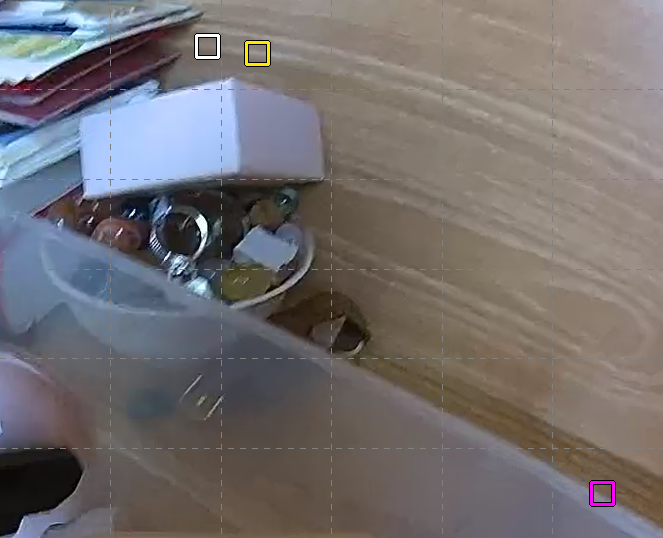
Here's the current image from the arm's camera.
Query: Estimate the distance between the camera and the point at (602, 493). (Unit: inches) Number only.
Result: 9.5
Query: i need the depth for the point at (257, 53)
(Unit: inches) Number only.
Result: 10.0
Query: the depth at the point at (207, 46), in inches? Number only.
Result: 10.3
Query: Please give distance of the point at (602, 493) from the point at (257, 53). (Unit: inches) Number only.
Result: 9.6
